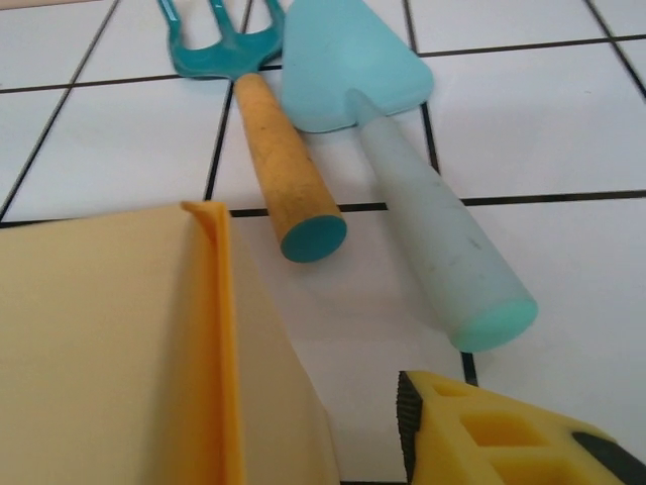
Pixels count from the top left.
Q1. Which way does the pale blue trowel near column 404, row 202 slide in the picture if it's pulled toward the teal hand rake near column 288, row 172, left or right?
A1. Left

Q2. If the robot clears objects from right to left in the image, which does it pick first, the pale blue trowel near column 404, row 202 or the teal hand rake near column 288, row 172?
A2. The pale blue trowel

